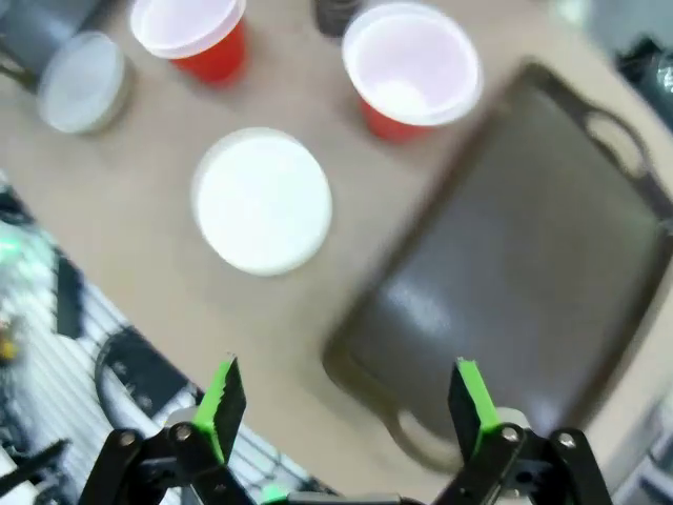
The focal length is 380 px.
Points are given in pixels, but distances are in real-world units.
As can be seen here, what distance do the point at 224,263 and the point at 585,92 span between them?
1.492 ft

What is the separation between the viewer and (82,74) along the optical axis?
0.339 metres

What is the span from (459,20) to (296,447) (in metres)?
0.500

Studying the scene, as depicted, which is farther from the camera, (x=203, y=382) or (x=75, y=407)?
(x=75, y=407)

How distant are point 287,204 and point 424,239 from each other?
0.136m

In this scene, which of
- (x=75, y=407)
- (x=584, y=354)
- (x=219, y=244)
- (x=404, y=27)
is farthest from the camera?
(x=75, y=407)

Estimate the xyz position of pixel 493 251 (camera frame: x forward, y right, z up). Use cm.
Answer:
(35.8, 15.5, 0.8)

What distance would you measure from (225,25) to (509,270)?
13.60 inches

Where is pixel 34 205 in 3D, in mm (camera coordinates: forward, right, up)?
(372, -385, 70)

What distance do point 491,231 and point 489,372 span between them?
14.4cm

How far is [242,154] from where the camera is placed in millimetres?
314

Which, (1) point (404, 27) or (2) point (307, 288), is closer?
(1) point (404, 27)

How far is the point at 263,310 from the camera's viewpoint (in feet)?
1.201

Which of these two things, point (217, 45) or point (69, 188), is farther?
point (69, 188)

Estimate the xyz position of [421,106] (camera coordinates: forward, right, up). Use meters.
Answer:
(0.257, 0.061, 0.111)

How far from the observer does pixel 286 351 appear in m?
0.366

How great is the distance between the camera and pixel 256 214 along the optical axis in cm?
31.6

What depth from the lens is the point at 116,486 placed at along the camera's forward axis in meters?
0.073

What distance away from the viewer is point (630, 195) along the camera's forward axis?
13.89 inches

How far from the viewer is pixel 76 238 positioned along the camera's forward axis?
0.371m

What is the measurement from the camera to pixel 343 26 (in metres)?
0.331

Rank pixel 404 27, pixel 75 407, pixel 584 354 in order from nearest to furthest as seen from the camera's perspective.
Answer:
1. pixel 404 27
2. pixel 584 354
3. pixel 75 407

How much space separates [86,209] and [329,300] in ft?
0.972
